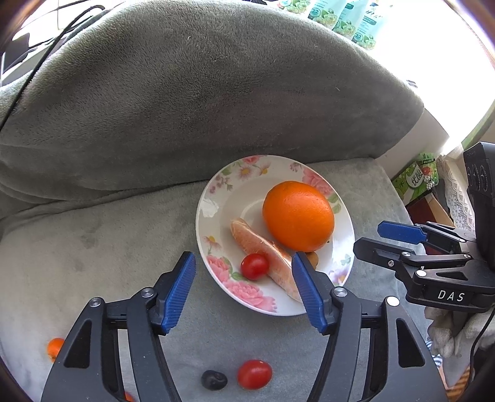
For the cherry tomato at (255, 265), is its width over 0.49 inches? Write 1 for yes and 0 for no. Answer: 1
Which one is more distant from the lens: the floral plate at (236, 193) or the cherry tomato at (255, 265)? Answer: The floral plate.
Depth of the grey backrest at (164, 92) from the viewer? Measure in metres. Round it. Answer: Around 0.10 metres.
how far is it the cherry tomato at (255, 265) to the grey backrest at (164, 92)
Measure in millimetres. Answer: Around 153 millimetres.
